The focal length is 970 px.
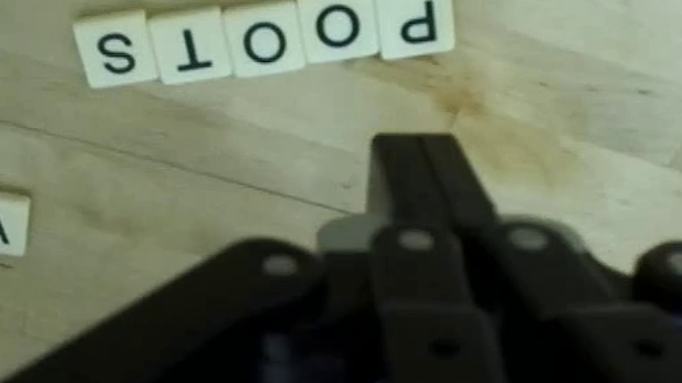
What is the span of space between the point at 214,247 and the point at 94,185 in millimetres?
39

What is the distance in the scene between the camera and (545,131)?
0.870 ft

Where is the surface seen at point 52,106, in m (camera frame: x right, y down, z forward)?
(-0.076, -0.022, 0.248)

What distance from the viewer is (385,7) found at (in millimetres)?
237

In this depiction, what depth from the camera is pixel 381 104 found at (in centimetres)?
25.6

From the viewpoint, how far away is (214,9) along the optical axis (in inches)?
9.23

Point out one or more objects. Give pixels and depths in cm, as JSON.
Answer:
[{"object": "straight row reading POOTS", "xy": [265, 40], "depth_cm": 23.9}]

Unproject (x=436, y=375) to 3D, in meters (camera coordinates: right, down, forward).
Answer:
(0.009, 0.017, 0.096)

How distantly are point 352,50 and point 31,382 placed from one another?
0.521 ft

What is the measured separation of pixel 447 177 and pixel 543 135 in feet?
0.40

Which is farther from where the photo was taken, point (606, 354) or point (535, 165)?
point (535, 165)

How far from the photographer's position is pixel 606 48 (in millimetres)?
252

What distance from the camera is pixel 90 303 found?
0.28m

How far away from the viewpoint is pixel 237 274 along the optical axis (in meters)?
0.12

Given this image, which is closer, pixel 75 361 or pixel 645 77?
pixel 75 361

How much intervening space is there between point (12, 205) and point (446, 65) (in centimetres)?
12.3

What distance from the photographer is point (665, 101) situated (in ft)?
0.86

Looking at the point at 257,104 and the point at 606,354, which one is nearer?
the point at 606,354
